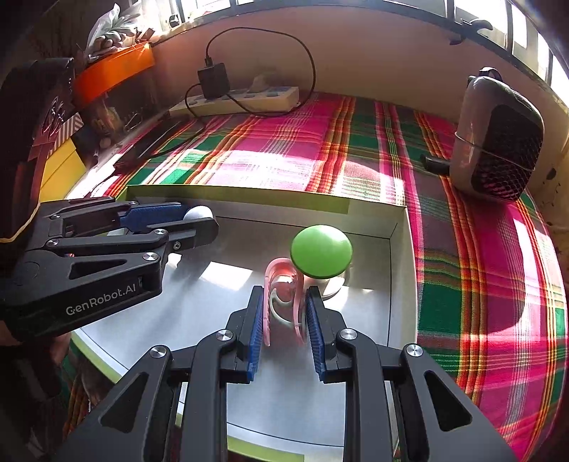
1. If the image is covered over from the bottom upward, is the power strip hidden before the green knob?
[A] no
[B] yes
[A]
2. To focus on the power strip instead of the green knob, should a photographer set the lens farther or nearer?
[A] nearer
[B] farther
[B]
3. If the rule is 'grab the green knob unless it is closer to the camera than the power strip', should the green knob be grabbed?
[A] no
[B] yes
[A]
